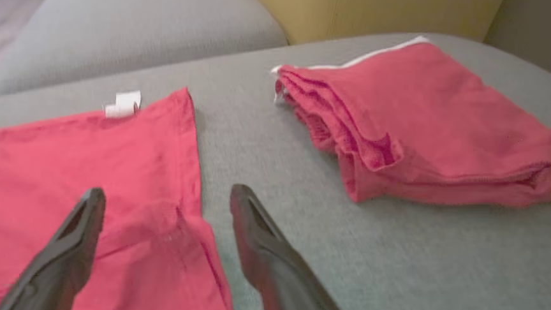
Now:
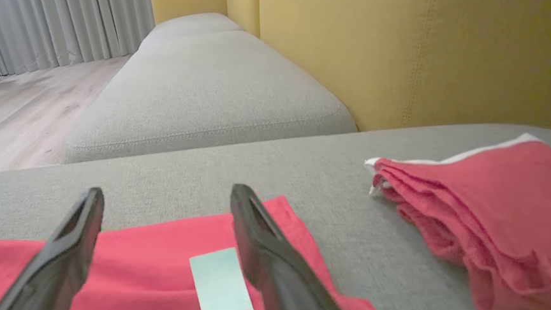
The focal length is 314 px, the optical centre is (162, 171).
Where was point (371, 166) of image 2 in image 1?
[275, 74]
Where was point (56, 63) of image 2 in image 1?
out of view
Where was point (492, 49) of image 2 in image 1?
out of view
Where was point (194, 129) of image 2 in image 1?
[128, 54]
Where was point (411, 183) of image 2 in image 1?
[302, 85]
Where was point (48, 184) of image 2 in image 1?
out of view
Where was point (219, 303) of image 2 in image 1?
moved
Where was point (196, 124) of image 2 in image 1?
[129, 47]
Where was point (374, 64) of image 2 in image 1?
out of view
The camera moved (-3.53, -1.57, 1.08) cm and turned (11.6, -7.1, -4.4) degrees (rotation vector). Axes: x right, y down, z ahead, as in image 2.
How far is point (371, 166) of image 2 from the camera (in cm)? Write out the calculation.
Match in image 1: (275, 74)
Lens distortion: small
Corrected for the turn = (275, 74) rotated by (-11.6, 7.1, 4.4) degrees = (321, 147)
Parallax in x = 321 - 371 = -50 px
Pixels from centre = 321 - 162 = 159 px
Depth = (focal length * move right - pixels from centre * move ahead) / parallax = (314 * (-3.53) - 159 * 1.08) / (-50) = (-1108.42 - 171.72) / (-50) = -1280.14 / (-50) = 25.6 cm
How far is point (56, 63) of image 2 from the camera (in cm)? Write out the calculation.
Match in image 1: out of view, so can't triangulate
Depth ≈ 366.1 cm
